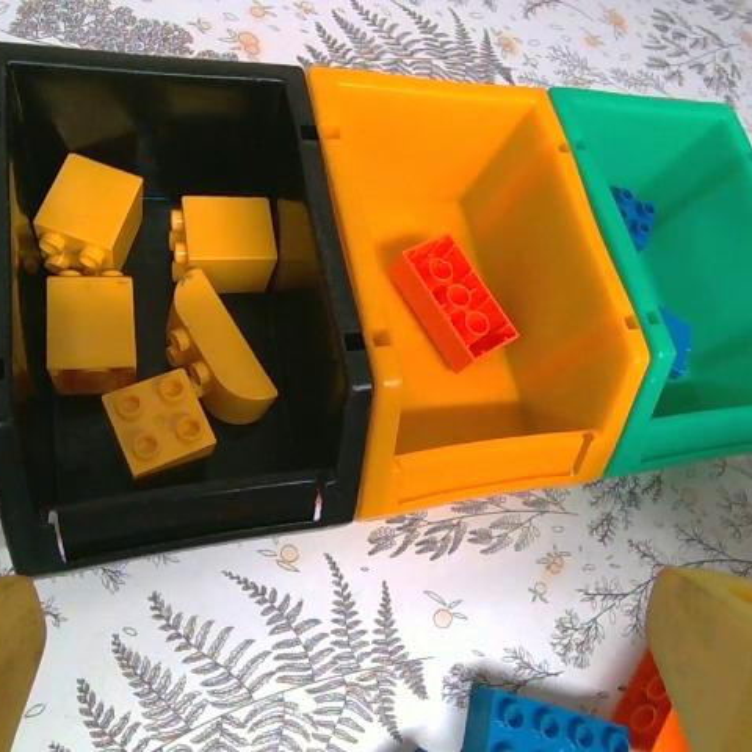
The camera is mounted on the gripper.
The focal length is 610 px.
In the camera's frame, what displacement brings the lone red-orange block at column 451, row 301 to where the yellow-orange bin at column 516, row 455 is? Give left/right, up/down and forward/back.
16 millimeters right, then 71 millimeters down, then 54 millimeters back
Which horizontal direction in the frame leads the yellow-orange bin at column 516, row 455 to the green bin at column 719, row 431?
Right
To get to the black bin at column 16, row 470, must the green bin at column 719, row 431 move right or left in the picture?
Left
Does the green bin at column 719, row 431 lie closer to the camera than the black bin at column 16, row 470, or farther from it?
Farther
If the robot picked up the lone red-orange block at column 451, row 301 and carried it over to the black bin at column 16, row 470, would it move up or down in the image?
Down
